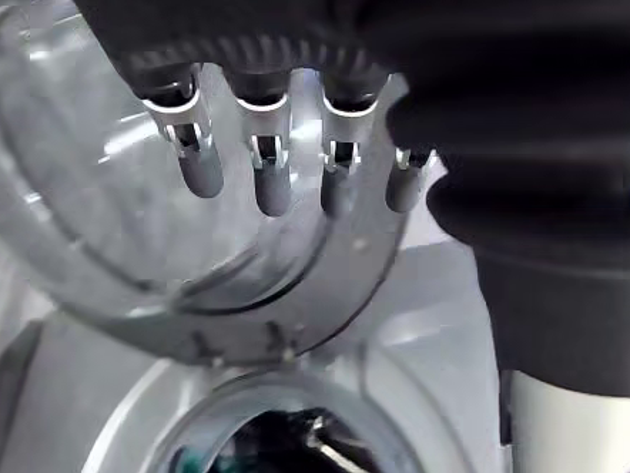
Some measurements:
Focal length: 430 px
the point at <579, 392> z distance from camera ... 5.9 cm.
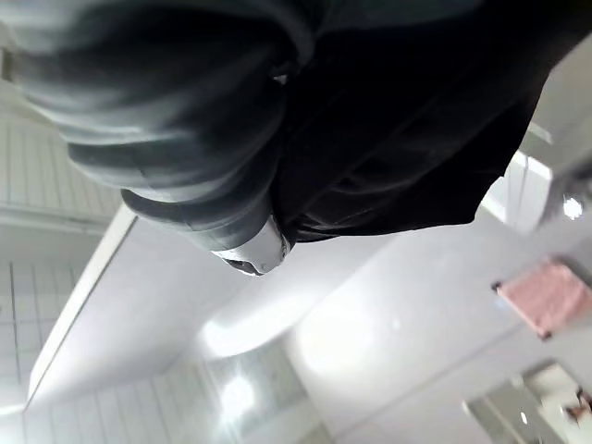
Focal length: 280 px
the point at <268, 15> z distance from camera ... 3.4 cm.
